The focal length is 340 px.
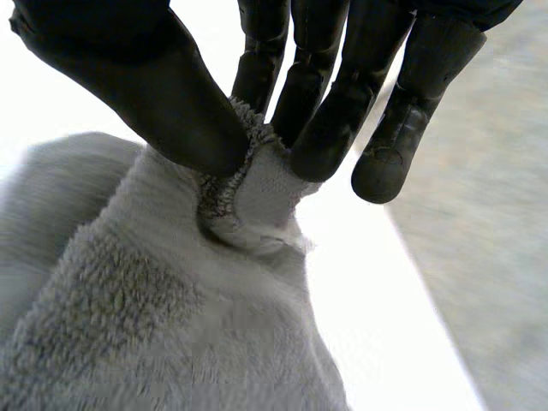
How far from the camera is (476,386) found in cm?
51.4

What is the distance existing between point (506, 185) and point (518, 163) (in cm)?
4.3

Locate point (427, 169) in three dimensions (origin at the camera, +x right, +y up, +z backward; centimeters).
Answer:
(32.7, 7.0, -70.2)

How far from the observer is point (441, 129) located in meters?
0.713

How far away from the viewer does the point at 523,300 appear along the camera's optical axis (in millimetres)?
516

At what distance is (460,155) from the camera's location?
26.22 inches

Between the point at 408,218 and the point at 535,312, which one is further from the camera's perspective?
the point at 408,218

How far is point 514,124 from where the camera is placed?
24.31 inches

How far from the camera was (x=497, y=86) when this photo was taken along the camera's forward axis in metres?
0.666

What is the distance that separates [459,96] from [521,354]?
19.78 inches

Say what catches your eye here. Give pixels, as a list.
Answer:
- towel (248, 183)

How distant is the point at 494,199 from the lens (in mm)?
595

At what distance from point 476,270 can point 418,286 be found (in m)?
0.101

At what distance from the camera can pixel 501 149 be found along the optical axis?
24.27 inches

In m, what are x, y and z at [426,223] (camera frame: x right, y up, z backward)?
(0.306, -0.042, -0.661)

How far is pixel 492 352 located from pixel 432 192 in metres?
0.300
